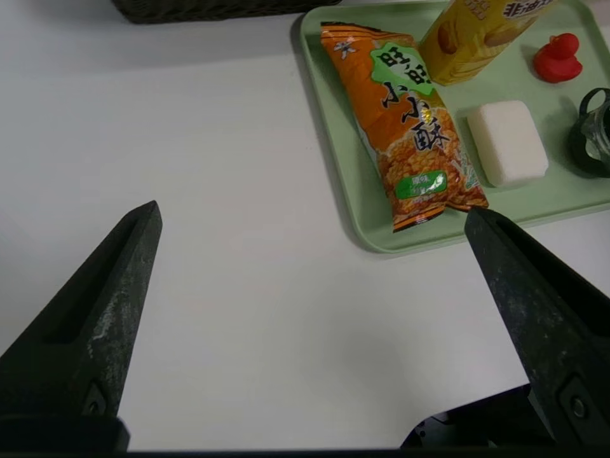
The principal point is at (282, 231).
in camera coordinates (x right, y down, z forward), what is the position of the red toy duck? use inches. (12.0, -7.1, 17.6)
Can you work out the 3D position of the white soap bar relative to the camera? Please use x right, y down, z forward and give the numbers in inches. (8.6, -4.2, 15.9)
